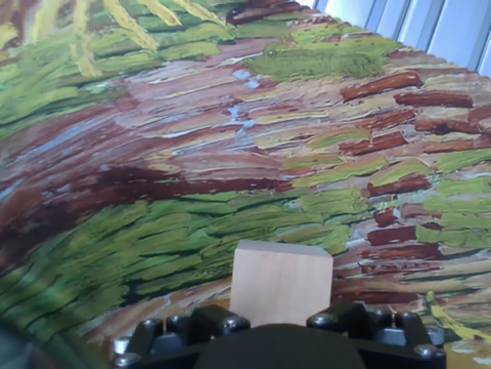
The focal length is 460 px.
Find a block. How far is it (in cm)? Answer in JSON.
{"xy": [281, 271], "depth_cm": 27.8}
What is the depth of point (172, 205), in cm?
32.9
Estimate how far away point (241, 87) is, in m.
0.332
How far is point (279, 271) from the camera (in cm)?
27.8
